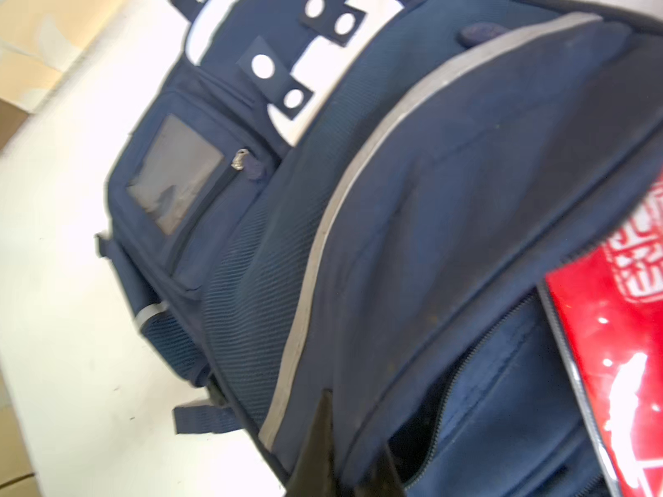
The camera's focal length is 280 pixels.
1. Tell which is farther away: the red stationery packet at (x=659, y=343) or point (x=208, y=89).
point (x=208, y=89)
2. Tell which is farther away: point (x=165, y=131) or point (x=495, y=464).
point (x=165, y=131)
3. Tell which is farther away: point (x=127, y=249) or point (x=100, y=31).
point (x=100, y=31)
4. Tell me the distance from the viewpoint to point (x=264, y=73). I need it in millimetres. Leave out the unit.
208
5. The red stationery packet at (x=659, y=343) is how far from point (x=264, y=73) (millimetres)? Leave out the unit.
257
